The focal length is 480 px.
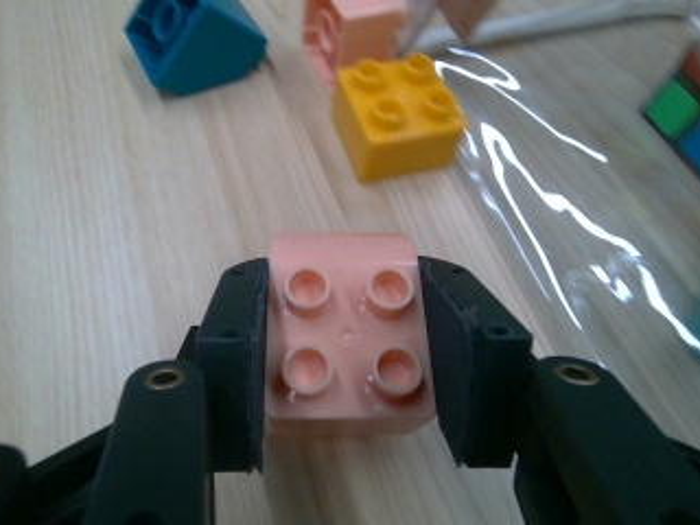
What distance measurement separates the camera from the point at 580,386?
6.6 centimetres

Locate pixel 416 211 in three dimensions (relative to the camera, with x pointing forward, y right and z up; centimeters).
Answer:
(14.8, 2.0, 1.6)

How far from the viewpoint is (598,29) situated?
202mm

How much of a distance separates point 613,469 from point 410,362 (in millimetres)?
36

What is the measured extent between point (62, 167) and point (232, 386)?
113mm

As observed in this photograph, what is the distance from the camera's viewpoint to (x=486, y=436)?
0.243 ft

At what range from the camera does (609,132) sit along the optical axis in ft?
0.573

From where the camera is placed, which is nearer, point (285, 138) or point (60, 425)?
point (60, 425)

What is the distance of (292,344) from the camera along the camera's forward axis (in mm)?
86

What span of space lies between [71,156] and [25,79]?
4.1 centimetres

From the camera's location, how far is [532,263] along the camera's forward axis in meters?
0.145

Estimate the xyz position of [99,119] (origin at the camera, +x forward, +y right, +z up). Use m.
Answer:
(0.150, -0.083, 0.048)

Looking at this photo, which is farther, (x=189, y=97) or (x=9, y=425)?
(x=189, y=97)

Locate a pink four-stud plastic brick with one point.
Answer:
(351,335)

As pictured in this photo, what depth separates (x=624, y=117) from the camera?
0.589 feet

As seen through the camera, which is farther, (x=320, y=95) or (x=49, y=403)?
(x=320, y=95)

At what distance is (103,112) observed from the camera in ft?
0.497
